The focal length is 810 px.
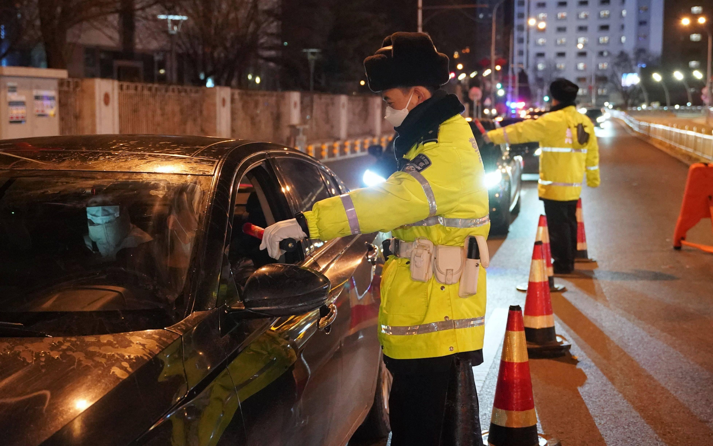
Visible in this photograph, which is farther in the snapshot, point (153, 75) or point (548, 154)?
point (153, 75)

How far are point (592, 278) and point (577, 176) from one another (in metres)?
1.16

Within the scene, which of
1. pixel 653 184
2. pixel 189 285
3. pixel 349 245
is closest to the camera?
pixel 189 285

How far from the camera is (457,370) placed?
298cm

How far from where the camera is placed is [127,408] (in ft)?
6.48

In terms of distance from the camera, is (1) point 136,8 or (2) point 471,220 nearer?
(2) point 471,220

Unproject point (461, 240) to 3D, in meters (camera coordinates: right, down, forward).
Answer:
(0.38, 0.06, 2.93)

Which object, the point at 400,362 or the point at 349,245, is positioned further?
the point at 349,245

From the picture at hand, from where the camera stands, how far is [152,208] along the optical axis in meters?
2.94

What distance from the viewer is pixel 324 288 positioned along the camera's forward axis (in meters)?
2.66

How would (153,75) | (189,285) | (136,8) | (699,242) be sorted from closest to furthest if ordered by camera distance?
(189,285), (699,242), (136,8), (153,75)

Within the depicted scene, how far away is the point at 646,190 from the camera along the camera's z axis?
60.8 feet

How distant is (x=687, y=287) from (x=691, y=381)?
3201 millimetres

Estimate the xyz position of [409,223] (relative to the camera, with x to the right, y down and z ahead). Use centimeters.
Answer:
(18, 0, 277)

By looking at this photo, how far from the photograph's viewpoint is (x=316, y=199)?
4.03 meters

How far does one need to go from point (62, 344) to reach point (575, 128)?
7129 mm

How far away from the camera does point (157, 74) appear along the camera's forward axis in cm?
3469

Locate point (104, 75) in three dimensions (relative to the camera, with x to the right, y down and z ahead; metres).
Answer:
(-9.59, -5.63, 30.84)

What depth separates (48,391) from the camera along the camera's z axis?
1.98 m

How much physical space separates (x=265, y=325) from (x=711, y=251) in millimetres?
8925

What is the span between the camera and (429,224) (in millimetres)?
2889

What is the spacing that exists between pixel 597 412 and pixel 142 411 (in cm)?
354

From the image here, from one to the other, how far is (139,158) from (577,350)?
4132 mm
